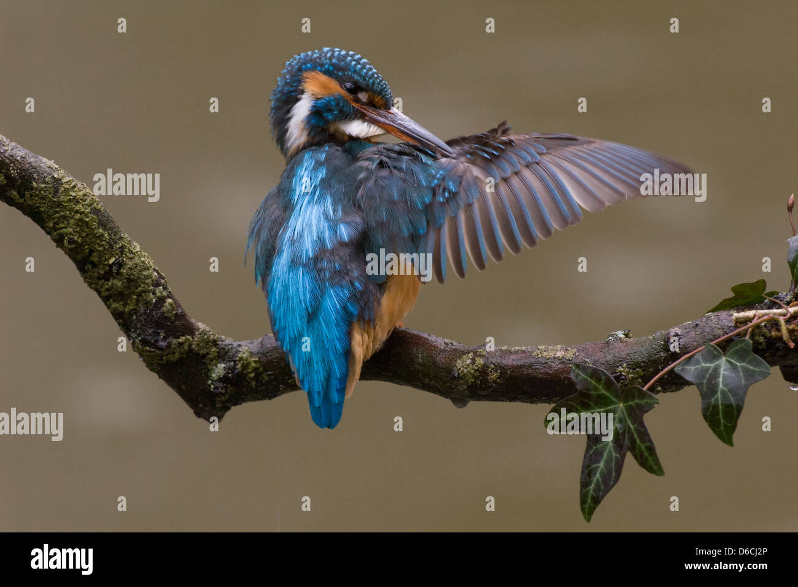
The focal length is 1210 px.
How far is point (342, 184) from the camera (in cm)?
37.5
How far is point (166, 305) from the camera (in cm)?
37.3
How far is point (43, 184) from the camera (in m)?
0.355
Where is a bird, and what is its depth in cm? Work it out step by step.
Position in the image: (401, 210)
Opposite edges: (244, 262), (672, 159)
Apparent span = √((672 - 244)² + (262 - 159)²) = 440 px
True span ≈ 13.5 cm
Depth = focal length · true span / apparent span = 1210 · 13.5 / 440 = 37.1 cm
